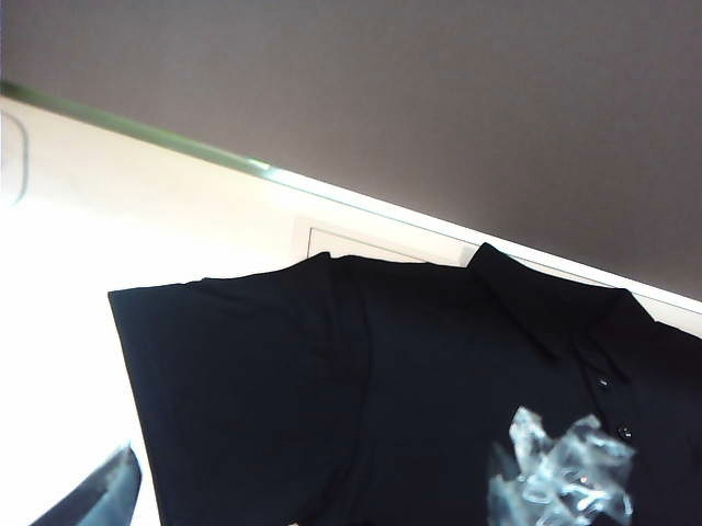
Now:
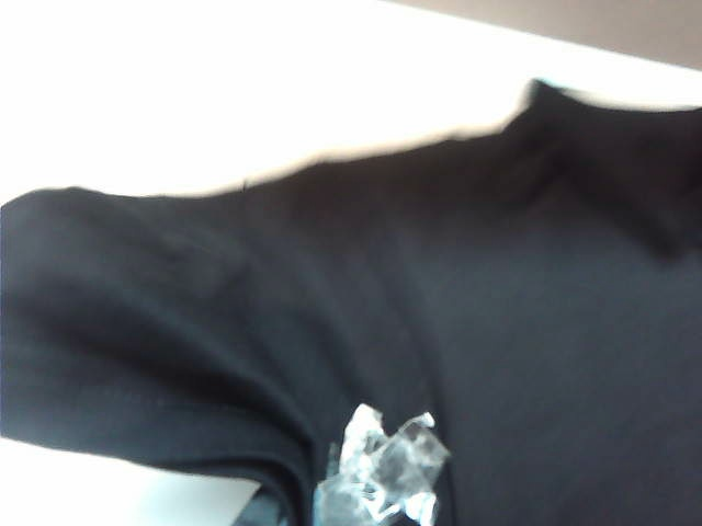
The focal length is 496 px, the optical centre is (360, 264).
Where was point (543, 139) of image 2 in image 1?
[478, 279]
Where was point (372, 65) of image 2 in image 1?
[386, 223]
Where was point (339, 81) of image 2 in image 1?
[365, 228]
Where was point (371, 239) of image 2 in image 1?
[359, 300]
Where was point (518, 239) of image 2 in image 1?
[445, 324]
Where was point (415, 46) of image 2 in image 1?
[414, 219]
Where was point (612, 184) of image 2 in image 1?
[518, 312]
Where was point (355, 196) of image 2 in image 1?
[357, 280]
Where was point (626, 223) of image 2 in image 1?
[521, 335]
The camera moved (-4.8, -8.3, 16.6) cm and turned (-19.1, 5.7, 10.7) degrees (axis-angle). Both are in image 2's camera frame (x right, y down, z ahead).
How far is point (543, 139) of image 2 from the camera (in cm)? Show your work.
Match in image 1: (478, 279)
Lens distortion: small
With the camera's turn undone = (478, 279) rotated by (19.1, -5.7, -10.7) degrees = (416, 92)
Parallax in x = 416 - 543 = -127 px
Pixels from centre = 416 - 360 = 56 px
Depth = (focal length · move right - pixels from centre · move ahead) / parallax = (496 · (-4.8) - 56 · 16.6) / (-127) = (-2380.8 - 929.6) / (-127) = -3310.4 / (-127) = 26.1 cm
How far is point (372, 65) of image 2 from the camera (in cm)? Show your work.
Match in image 1: (386, 223)
Lens distortion: small
With the camera's turn undone = (386, 223) rotated by (19.1, -5.7, -10.7) degrees = (311, 46)
Parallax in x = 311 - 372 = -61 px
Pixels from centre = 311 - 360 = -49 px
Depth = (focal length · move right - pixels from centre · move ahead) / parallax = (496 · (-4.8) - (-49) · 16.6) / (-61) = (-2380.8 - (-813.4)) / (-61) = -1567.4 / (-61) = 25.7 cm
